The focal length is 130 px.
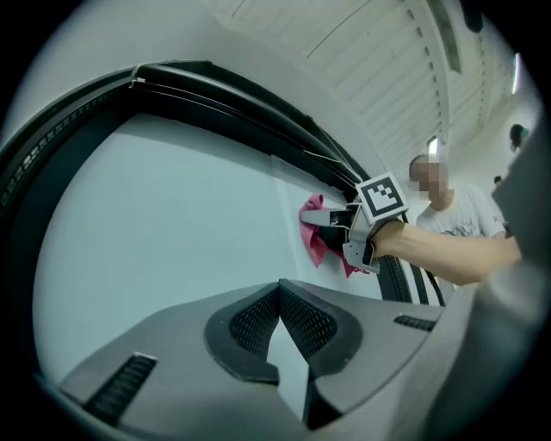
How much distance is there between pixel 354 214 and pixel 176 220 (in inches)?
10.64

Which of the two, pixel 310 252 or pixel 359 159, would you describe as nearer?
pixel 310 252

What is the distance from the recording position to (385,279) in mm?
377

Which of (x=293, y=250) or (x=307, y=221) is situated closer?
(x=293, y=250)

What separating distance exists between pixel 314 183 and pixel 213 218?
38.7 centimetres

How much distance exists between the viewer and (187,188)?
0.578ft

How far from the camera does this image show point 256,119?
0.849ft

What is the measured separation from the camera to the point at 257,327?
74 mm

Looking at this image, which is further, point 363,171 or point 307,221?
point 363,171

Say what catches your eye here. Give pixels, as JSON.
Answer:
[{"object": "glass", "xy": [155, 214]}]

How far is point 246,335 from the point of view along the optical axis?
63mm

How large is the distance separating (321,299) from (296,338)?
0.045 metres

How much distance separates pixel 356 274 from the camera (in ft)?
1.097

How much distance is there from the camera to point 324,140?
2.686ft

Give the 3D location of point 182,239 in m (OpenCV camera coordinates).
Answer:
(-0.120, 0.026, 0.142)

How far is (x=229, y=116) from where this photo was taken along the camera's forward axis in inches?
9.35

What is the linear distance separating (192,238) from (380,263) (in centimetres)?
58.4

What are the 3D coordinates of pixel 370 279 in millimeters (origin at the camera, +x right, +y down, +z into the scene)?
(322, 210, 370)
